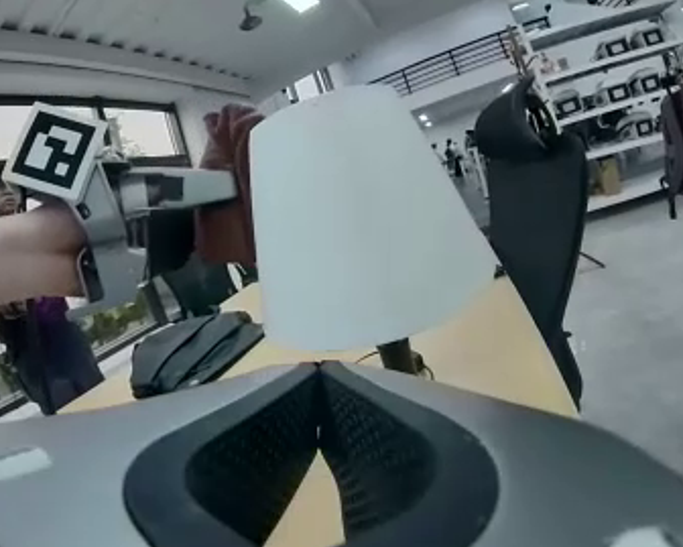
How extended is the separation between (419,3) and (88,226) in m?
4.041

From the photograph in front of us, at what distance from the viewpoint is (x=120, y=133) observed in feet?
7.806

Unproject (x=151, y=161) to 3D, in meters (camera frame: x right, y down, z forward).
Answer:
(-1.967, -1.098, 2.673)

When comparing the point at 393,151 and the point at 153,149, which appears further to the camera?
the point at 153,149

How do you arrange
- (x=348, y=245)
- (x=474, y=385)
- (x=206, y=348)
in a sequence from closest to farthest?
(x=348, y=245)
(x=474, y=385)
(x=206, y=348)

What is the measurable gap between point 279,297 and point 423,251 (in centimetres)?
10.3

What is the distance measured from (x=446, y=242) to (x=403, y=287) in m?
0.042

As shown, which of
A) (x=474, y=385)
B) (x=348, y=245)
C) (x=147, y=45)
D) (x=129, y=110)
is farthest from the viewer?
(x=129, y=110)

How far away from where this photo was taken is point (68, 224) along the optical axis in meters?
0.170

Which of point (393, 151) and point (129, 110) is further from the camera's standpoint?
point (129, 110)

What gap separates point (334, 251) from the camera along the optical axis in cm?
19.0

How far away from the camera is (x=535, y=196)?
579 mm

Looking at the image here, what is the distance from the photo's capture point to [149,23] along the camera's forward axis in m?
1.742

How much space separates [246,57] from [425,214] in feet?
12.929

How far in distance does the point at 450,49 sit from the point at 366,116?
6633mm

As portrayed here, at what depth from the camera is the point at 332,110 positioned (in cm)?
18.3

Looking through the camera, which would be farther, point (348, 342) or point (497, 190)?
point (497, 190)

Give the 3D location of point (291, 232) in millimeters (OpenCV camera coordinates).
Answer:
(-33, -27, 200)

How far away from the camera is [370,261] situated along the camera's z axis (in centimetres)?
18.6

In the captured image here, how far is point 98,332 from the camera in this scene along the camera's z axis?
267.1cm

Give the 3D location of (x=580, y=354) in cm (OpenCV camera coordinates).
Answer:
(111.9, 42.1, 127.6)

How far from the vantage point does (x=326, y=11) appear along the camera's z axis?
2.503 metres

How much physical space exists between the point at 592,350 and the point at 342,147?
1.667m
